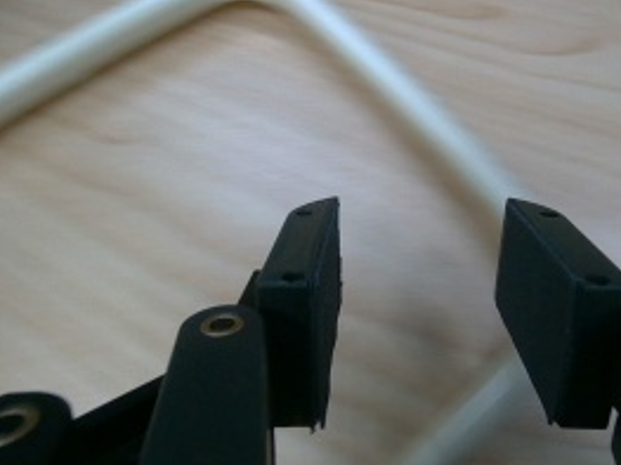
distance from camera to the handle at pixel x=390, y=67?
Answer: 16.1 centimetres
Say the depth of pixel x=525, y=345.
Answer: 8.5 centimetres
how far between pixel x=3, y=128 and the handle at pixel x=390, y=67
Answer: 12.5 centimetres
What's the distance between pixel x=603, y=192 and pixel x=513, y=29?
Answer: 6.3 centimetres
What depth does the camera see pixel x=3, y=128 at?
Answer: 17.3 centimetres
